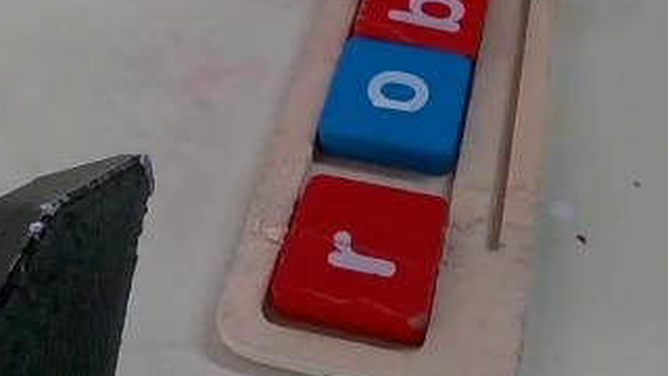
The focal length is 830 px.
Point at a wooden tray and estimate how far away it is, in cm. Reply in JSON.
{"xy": [508, 249], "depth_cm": 16.6}
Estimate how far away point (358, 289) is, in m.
0.16
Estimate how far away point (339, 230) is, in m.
0.17
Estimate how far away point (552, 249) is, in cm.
16.8
